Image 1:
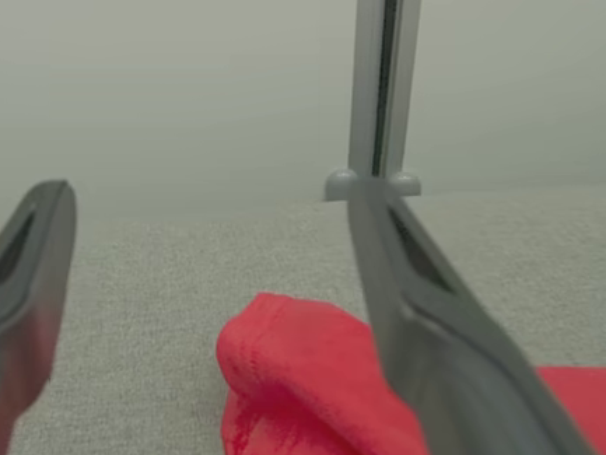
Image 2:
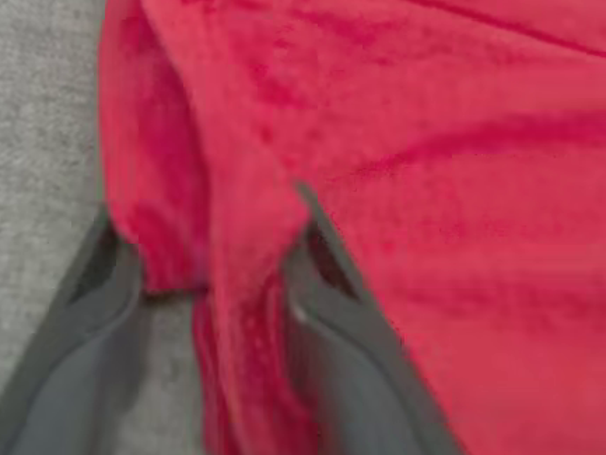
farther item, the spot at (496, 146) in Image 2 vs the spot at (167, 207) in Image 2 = spot at (496, 146) in Image 2
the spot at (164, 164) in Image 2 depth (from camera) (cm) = 10
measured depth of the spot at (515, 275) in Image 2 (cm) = 11
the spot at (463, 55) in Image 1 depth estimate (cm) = 75
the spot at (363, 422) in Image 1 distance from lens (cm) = 25
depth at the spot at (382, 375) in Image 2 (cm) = 7
